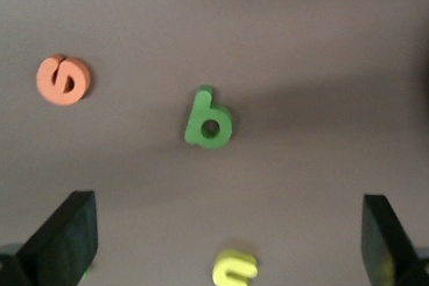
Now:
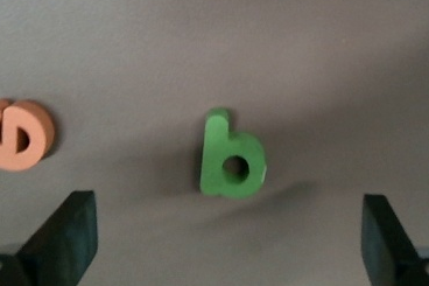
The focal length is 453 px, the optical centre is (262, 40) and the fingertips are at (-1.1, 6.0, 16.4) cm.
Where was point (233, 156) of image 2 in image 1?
[210, 119]
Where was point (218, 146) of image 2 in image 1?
[202, 111]
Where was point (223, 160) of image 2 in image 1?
[203, 121]
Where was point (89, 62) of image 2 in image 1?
[124, 37]
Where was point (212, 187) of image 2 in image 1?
[192, 138]
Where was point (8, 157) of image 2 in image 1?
[58, 94]
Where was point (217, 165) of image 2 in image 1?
[199, 124]
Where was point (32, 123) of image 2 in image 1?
[78, 74]
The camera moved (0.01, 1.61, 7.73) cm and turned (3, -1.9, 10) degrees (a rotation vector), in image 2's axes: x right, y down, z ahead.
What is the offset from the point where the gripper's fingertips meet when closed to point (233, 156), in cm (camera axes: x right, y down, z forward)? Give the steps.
Same point in image 1: (210, 119)
Lens distortion: small
With the camera's turn undone = (210, 119) rotated by (-3, 1.9, -10) degrees = (241, 150)
Parallax in x = 241 − 233 = 8 px, too small to triangulate
Estimated depth ≈ 17.4 cm
Right of the camera = (x − centre x) × depth ÷ focal length = (233 − 262) × 17.4 ÷ 453 = -1.1 cm
Down from the camera = (y − centre y) × depth ÷ focal length = (156 − 40) × 17.4 ÷ 453 = 4.5 cm
Offset = (right, down, depth) − fingertips = (-1.1, 4.5, 17.4) − (-1.1, 6.0, 16.4) = (0.0, -1.5, 1.0) cm
Between the fingers? maybe
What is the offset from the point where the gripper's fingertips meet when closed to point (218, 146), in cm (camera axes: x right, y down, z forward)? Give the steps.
Same point in image 1: (202, 111)
Lens distortion: small
With the camera's turn undone = (202, 111) rotated by (-3, 1.9, -10) degrees = (232, 143)
Parallax in x = 232 − 218 = 14 px
Pixels from centre = 232 − 262 = -30 px
Depth = (focal length × move right − pixels from centre × move ahead) ÷ parallax = (453 × 0.01 − (-30) × 7.73) ÷ 14 = (4.53 − (-231.9)) ÷ 14 = 236.43 ÷ 14 = 16.9 cm
Right of the camera = (x − centre x) × depth ÷ focal length = (218 − 262) × 16.9 ÷ 453 = -1.6 cm
Down from the camera = (y − centre y) × depth ÷ focal length = (146 − 40) × 16.9 ÷ 453 = 4.0 cm
Offset = (right, down, depth) − fingertips = (-1.6, 4.0, 16.9) − (-1.1, 6.0, 16.4) = (-0.5, -2.0, 0.5) cm
Between the fingers? no
